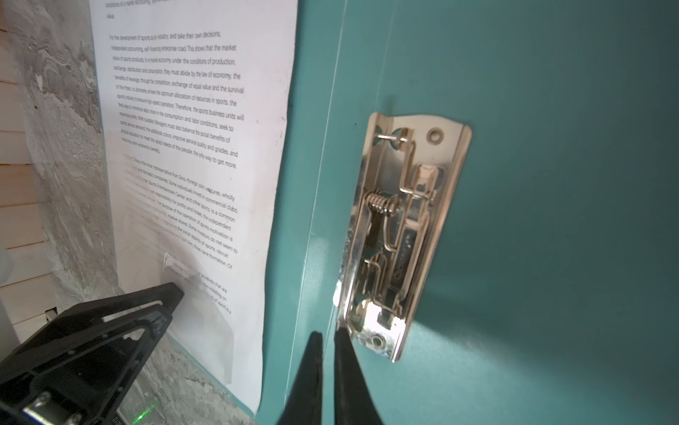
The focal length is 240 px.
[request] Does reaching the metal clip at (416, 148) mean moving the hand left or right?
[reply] Right.
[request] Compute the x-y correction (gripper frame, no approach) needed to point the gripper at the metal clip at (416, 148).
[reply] 0.035 meters right / 0.067 meters up.
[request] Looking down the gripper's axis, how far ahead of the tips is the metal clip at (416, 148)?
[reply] 0.024 meters.
